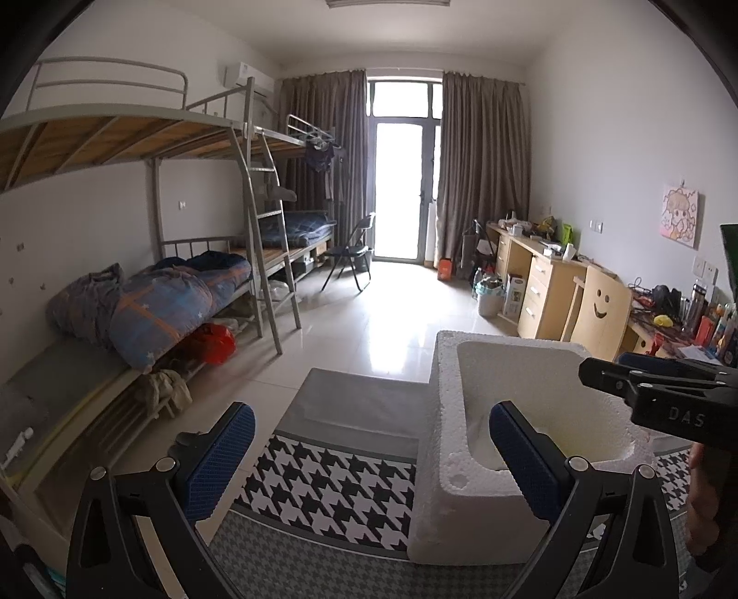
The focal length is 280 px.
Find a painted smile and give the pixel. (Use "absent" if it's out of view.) (602, 308)
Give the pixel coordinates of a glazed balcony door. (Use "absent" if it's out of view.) (400, 194)
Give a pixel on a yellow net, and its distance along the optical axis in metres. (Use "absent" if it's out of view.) absent
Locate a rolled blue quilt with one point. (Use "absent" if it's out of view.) (161, 303)
